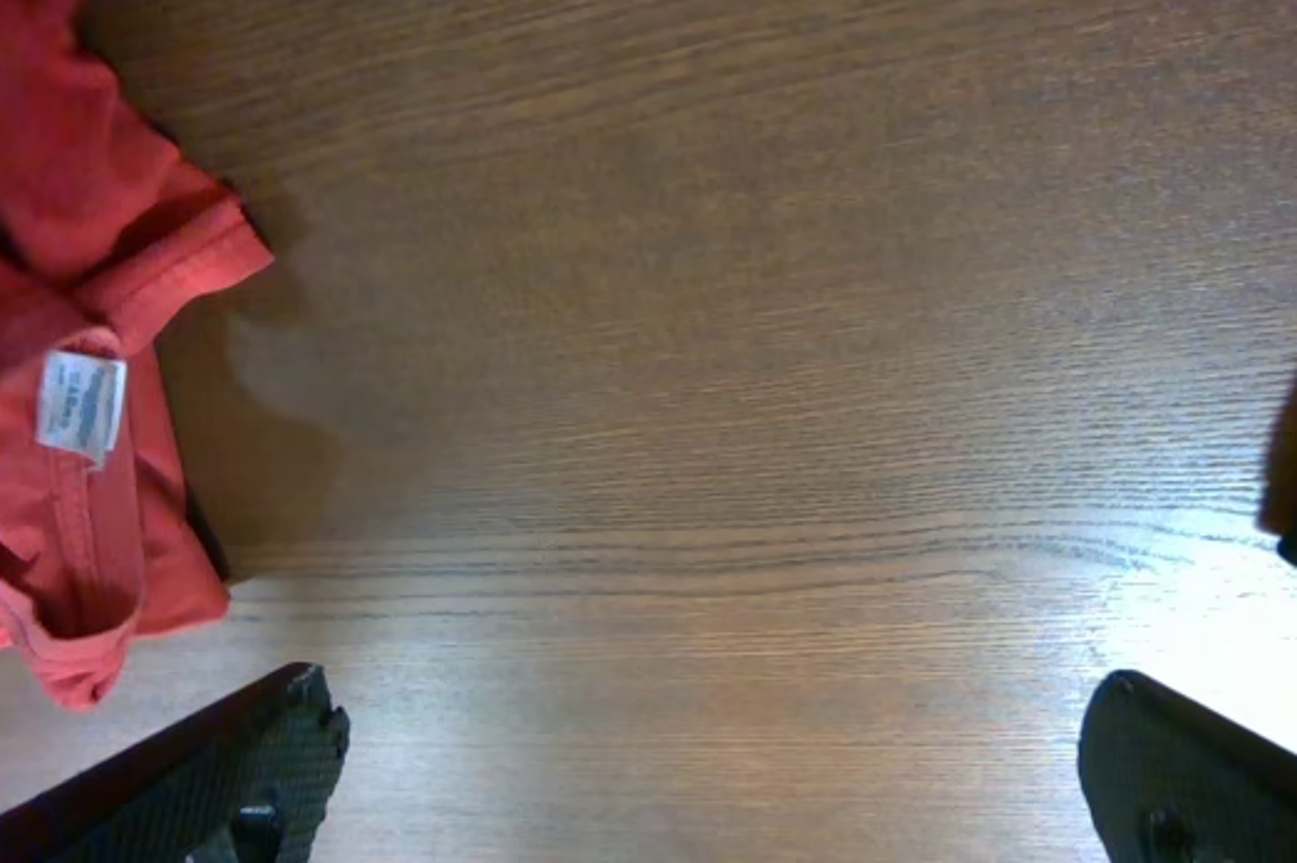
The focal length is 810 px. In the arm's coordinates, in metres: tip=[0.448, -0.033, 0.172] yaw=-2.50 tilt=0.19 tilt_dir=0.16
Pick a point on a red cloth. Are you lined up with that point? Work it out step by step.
Red cloth: pixel (85, 231)
Going straight down, the gripper lands at: (805, 338)
Gap right in the picture ≈ -0.246 m
Gap up in the picture ≈ 0.032 m
Picture right, in the arm's axes = (cos(yaw), sin(yaw)) = (cos(-2.50), sin(-2.50)) = (-0.801, -0.598)
Picture up, in the arm's axes = (-sin(yaw), cos(yaw)) = (0.598, -0.801)
Move = gap right * picture right + gap up * picture up = -0.246 * (-0.801, -0.598) + 0.032 * (0.598, -0.801) = (0.216, 0.121) m
Target = tip + move = (0.448, -0.033) + (0.216, 0.121) = (0.664, 0.088) m
Length of the move = sqrt(0.216^2 + 0.121^2) = 0.248 m
Lined up (within 0.02 m)? 0.248 >= 0.02, so no
